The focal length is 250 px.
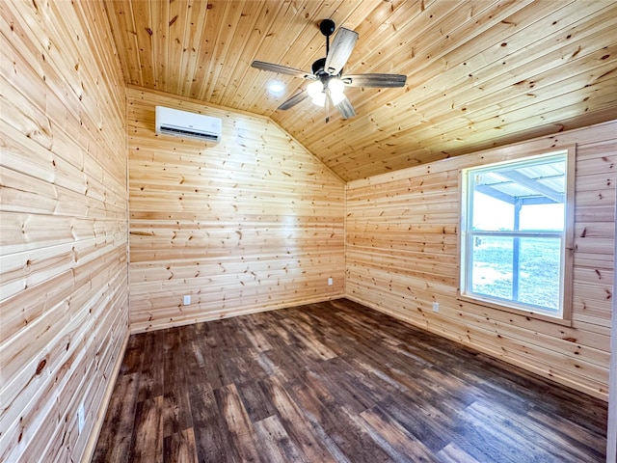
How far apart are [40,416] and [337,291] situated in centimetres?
425

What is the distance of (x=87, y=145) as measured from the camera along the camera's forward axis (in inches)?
63.7

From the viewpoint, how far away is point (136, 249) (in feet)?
10.7

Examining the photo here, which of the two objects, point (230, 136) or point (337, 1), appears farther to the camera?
point (230, 136)

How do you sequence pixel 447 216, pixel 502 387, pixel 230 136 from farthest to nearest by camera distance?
pixel 230 136 → pixel 447 216 → pixel 502 387

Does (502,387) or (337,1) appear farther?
(502,387)

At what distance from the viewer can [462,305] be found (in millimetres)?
3025

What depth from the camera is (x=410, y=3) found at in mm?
1795

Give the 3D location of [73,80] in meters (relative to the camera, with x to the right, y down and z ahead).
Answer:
(-1.30, -0.84, 1.39)

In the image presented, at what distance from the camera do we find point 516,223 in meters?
2.70

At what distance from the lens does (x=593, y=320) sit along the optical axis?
209cm

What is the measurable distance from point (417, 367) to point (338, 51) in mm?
2854

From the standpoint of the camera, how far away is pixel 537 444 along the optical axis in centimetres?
164

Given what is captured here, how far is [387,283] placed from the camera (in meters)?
4.04

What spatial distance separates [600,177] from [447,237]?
140 cm

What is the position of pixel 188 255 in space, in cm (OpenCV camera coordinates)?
(-171, 34, 356)

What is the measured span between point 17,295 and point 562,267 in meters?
3.60

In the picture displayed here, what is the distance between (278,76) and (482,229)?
296 cm

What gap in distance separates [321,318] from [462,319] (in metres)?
1.85

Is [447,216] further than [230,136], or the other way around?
[230,136]

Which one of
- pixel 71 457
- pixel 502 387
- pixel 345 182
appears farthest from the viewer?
pixel 345 182

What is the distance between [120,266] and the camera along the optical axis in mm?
2707

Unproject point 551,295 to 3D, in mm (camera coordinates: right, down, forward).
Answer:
(2341, 617, 2410)
